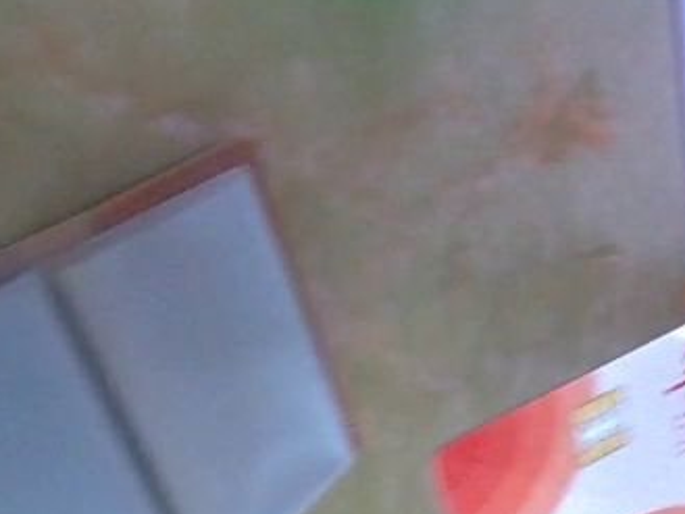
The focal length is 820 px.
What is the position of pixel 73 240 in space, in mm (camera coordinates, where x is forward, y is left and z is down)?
(191, 60, -3)

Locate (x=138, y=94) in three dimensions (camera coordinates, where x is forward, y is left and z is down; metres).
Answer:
(0.210, 0.050, -0.040)

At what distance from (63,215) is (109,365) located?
0.116ft

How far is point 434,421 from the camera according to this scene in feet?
1.016

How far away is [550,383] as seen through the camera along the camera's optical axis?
0.404 m

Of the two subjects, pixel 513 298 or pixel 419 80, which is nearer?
pixel 419 80

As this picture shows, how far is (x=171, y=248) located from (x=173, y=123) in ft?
0.118

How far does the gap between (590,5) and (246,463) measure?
39.7cm

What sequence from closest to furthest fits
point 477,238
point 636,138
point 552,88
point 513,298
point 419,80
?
1. point 419,80
2. point 477,238
3. point 513,298
4. point 552,88
5. point 636,138

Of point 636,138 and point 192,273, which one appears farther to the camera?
point 636,138

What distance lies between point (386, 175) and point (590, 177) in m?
0.223

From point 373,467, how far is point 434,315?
0.069 m

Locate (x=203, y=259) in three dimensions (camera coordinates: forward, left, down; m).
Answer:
(0.210, 0.035, 0.001)

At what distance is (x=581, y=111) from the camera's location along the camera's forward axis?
0.473 metres

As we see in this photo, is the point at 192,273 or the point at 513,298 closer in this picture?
the point at 192,273

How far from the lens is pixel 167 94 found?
21.8 centimetres

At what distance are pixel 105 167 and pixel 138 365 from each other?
0.156 ft

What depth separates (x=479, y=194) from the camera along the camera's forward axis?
358 mm

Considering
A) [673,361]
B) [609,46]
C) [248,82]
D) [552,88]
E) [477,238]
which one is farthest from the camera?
[609,46]

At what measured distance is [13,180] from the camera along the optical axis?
0.181m

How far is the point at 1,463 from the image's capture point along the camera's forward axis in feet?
0.516

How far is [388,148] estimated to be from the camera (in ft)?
0.988

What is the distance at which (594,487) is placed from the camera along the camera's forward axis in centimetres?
12.1
